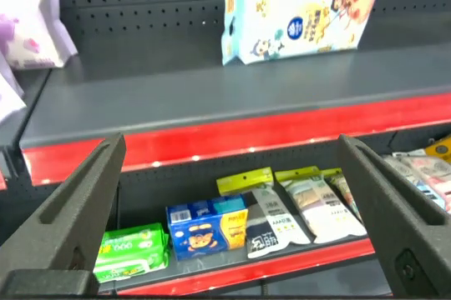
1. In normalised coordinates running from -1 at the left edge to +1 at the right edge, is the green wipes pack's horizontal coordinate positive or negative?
negative
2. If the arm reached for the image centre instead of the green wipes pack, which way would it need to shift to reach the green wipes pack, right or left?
left
